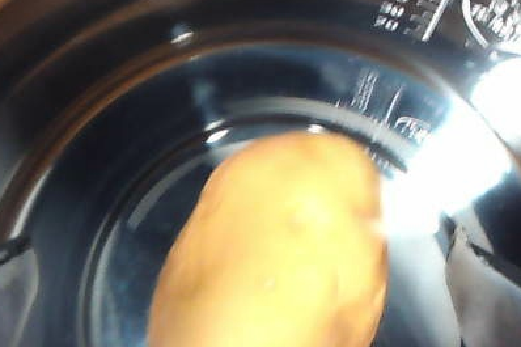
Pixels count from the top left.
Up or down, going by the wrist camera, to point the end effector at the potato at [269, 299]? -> down
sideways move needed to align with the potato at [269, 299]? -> 0.006 m right
